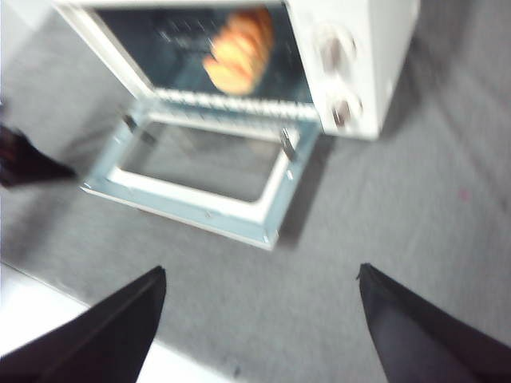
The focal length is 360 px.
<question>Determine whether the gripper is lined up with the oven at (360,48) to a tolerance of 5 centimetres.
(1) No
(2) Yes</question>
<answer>(1)</answer>
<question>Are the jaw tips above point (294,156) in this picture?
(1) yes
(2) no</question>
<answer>(2)</answer>
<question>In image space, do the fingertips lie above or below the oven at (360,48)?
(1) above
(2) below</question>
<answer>(2)</answer>
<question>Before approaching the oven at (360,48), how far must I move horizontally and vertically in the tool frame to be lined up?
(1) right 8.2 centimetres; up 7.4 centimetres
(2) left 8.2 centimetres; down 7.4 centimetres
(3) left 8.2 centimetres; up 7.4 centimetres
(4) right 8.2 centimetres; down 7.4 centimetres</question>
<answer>(1)</answer>
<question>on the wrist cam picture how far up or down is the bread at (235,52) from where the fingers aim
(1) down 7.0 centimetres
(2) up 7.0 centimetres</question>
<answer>(2)</answer>
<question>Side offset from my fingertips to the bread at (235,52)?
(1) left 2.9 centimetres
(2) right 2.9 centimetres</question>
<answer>(1)</answer>
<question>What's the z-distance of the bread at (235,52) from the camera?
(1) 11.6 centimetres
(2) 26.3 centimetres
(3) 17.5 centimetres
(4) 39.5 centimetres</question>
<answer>(4)</answer>
